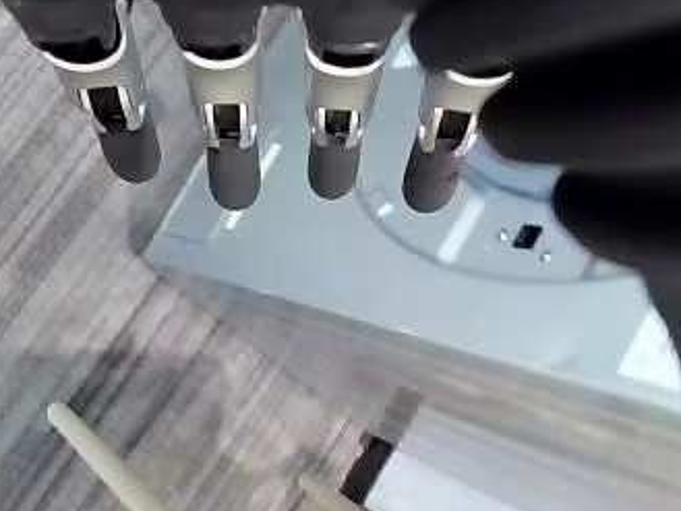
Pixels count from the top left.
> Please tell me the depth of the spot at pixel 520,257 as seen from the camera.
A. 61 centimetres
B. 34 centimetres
B. 34 centimetres
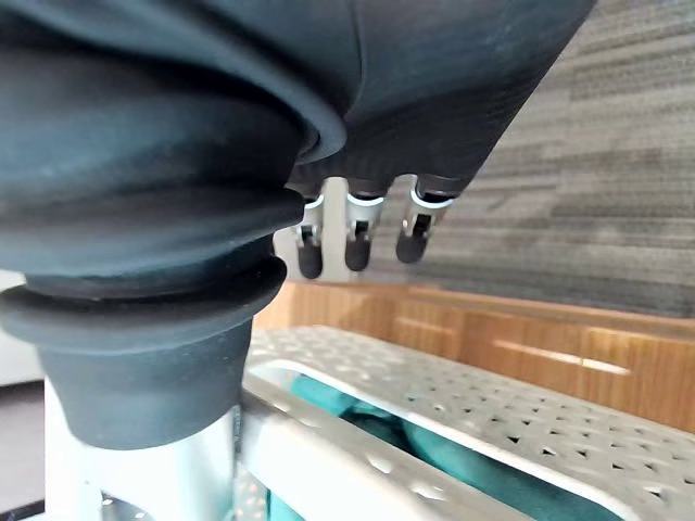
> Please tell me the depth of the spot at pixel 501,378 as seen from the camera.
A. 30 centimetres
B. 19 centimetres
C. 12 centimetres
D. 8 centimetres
B. 19 centimetres
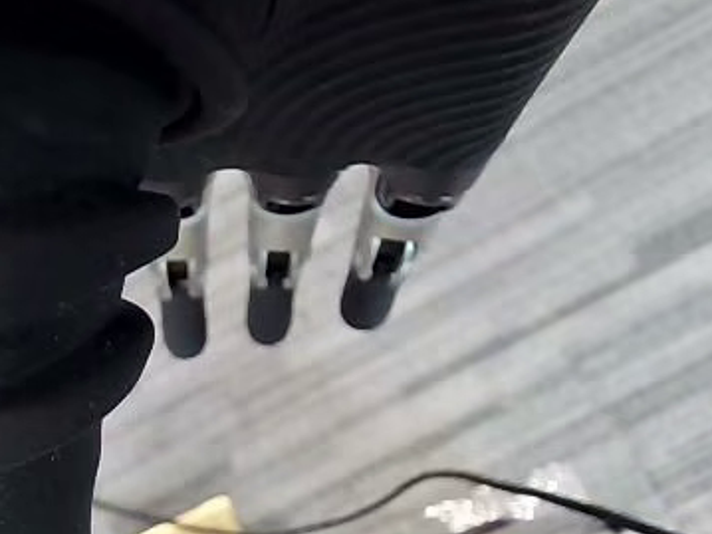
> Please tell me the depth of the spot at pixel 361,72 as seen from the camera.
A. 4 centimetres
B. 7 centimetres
B. 7 centimetres
